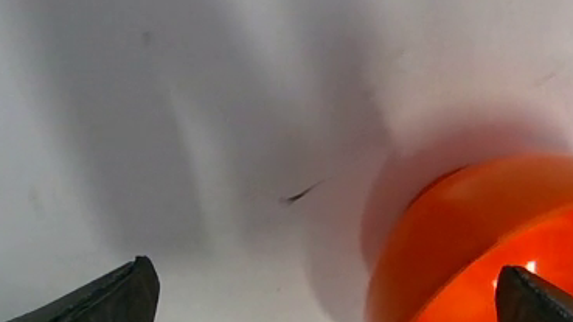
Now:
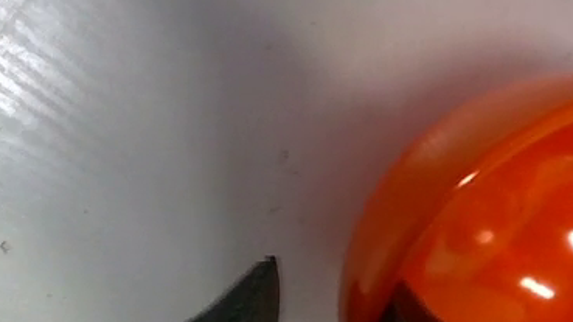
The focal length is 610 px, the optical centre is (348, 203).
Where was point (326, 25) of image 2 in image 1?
out of view
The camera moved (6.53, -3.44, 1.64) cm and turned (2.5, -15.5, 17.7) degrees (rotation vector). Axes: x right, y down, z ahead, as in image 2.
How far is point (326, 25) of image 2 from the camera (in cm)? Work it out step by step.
Same point in image 1: out of view, so can't triangulate
Estimated depth ~ 14.2 cm
